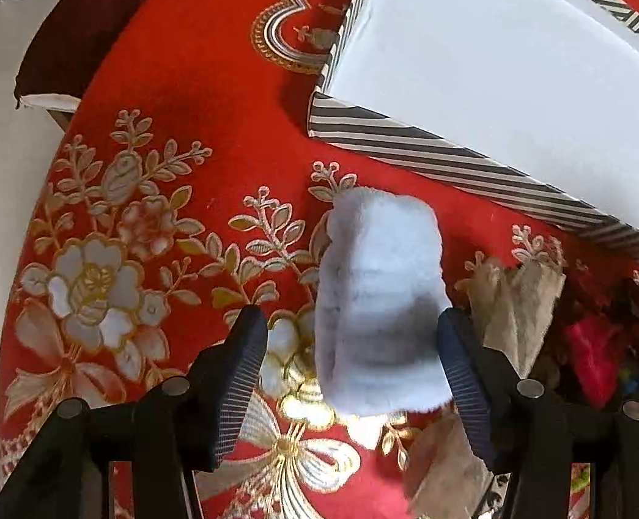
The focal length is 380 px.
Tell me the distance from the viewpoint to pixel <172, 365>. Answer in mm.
about 145 millimeters

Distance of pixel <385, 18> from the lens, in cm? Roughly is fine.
about 18 centimeters

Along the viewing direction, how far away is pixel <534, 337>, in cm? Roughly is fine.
about 12 centimeters

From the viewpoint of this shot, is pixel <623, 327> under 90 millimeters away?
no

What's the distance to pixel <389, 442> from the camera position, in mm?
about 148 millimeters

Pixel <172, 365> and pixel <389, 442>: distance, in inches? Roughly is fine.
about 4 inches

